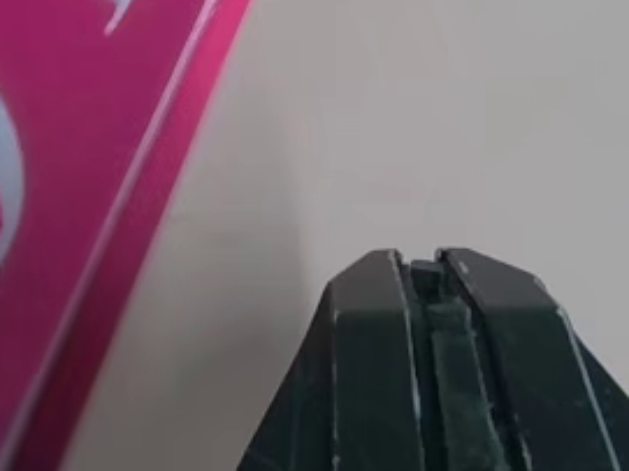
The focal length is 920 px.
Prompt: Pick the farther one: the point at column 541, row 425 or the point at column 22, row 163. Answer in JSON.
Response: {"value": "point at column 22, row 163"}

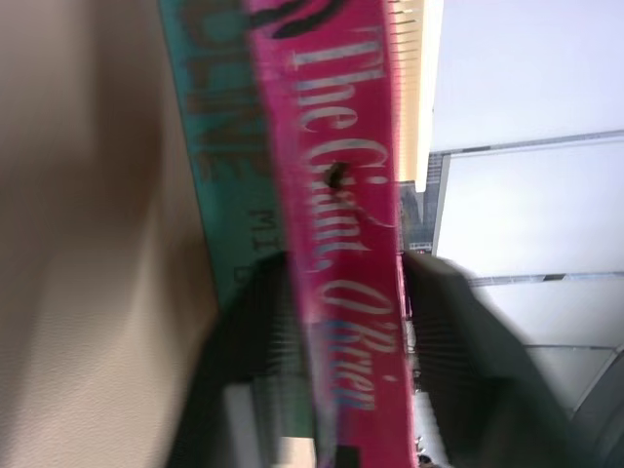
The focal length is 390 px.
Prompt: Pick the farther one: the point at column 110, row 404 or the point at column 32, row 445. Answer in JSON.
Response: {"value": "point at column 110, row 404"}

